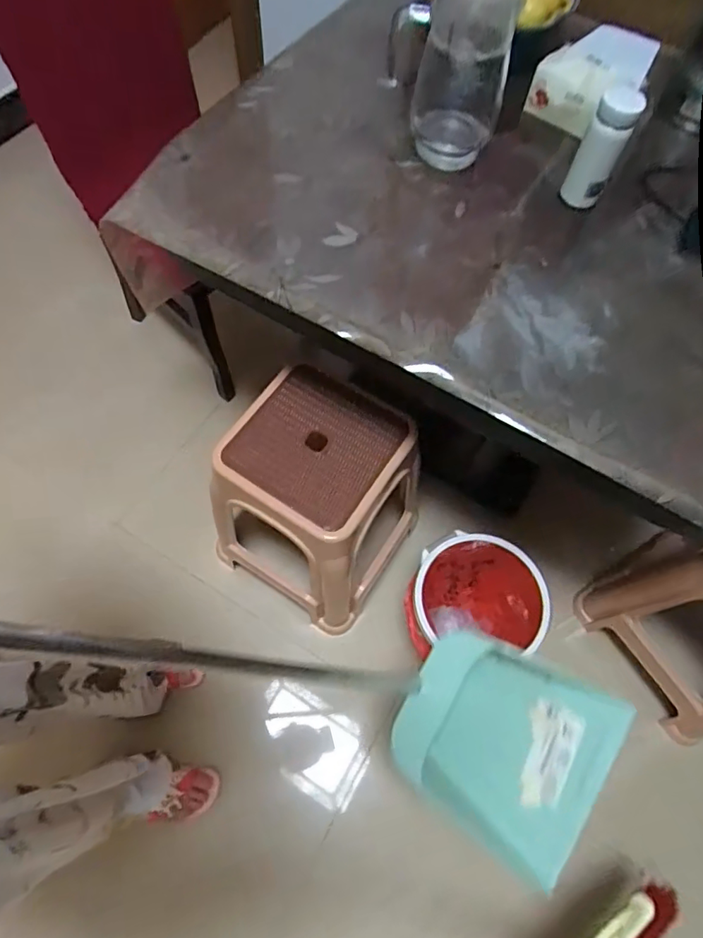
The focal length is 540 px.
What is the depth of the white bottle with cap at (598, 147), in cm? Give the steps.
Endpoints: (631, 87), (569, 207)
Physical span ~ 18.1 cm
Span in pixels = sqrt((631 - 569)**2 + (207 - 87)**2) = 135 px
Depth = focal length * physical span / span in pixels = 540 * 18.1 / 135 = 72.4 cm
